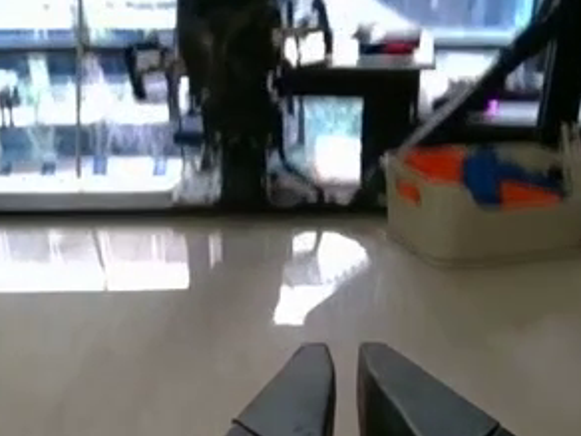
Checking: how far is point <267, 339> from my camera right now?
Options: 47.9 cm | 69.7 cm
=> 47.9 cm
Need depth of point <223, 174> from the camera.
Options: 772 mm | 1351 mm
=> 772 mm
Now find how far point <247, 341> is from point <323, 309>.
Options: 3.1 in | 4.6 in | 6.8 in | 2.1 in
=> 3.1 in
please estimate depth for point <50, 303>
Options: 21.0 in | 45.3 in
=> 21.0 in
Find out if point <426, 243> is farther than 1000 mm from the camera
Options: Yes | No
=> No
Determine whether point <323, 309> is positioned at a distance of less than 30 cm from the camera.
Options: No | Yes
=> No
